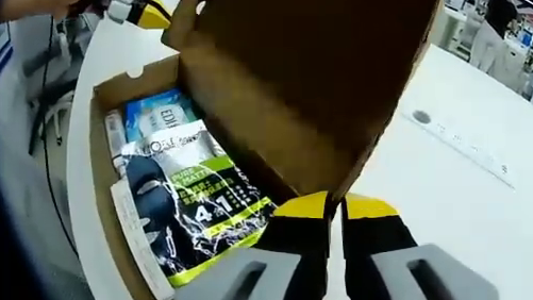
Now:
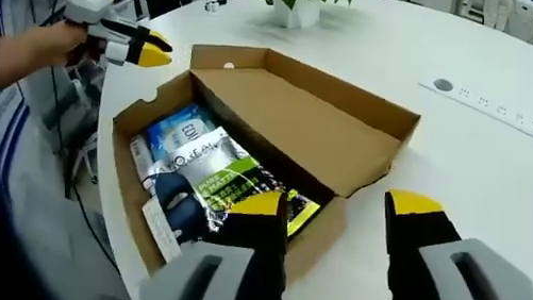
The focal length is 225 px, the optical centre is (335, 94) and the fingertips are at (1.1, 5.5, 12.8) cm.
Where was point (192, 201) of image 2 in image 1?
[164, 191]
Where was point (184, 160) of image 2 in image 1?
[160, 146]
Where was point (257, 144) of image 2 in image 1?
[236, 145]
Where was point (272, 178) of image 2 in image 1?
[247, 182]
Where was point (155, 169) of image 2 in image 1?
[129, 150]
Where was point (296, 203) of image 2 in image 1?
[268, 210]
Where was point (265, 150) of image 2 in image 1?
[243, 153]
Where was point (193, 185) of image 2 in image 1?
[166, 174]
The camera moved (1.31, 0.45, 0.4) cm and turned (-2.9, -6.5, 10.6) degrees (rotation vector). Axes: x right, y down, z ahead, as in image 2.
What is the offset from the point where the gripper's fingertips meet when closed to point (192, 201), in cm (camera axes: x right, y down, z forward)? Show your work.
In image 1: (164, 191)
Lens distortion: too large to triangulate
Depth ≈ 15.1 cm
Right of the camera ≈ -12.4 cm
Down from the camera ≈ 9.4 cm
From the fingertips = (right, down, depth) - fingertips = (-12.4, 9.4, 15.1) - (1.1, 5.5, 12.8) = (-13.5, 3.9, 2.3) cm
Between the fingers? no
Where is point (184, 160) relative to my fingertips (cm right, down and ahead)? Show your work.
In image 1: (160, 146)
Lens distortion: too large to triangulate
Depth ≈ 19.4 cm
Right of the camera ≈ -16.1 cm
Down from the camera ≈ 7.0 cm
From the fingertips = (right, down, depth) - fingertips = (-16.1, 7.0, 19.4) - (1.1, 5.5, 12.8) = (-17.2, 1.5, 6.6) cm
Between the fingers? no
